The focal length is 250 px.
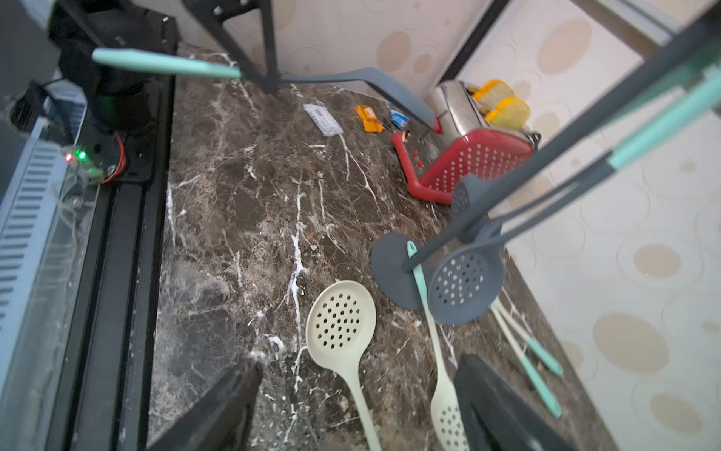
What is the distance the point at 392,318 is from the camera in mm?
399

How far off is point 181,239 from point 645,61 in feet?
1.574

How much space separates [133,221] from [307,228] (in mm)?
217

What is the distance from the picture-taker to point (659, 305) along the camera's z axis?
46.3 cm

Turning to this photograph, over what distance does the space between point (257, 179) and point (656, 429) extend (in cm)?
82.5

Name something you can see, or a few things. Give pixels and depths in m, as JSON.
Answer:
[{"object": "kitchen utensil rack", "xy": [508, 188], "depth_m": 0.286}, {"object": "cream skimmer", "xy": [340, 319], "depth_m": 0.336}, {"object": "grey skimmer", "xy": [386, 90], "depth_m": 0.249}]

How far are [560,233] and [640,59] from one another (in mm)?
336

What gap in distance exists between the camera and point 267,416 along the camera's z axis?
0.892 feet

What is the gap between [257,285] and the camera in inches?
13.11

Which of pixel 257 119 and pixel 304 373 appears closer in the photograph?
pixel 304 373

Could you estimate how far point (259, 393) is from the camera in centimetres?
27.8

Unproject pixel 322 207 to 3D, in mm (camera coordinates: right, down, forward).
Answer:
(-66, -30, 445)

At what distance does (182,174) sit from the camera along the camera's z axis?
1.188 feet

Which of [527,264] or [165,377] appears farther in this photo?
[527,264]

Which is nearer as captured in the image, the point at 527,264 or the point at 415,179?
the point at 415,179

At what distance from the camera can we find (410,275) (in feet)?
1.484

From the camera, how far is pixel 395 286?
0.426 meters

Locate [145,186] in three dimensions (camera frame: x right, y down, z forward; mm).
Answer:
(-282, -48, 331)
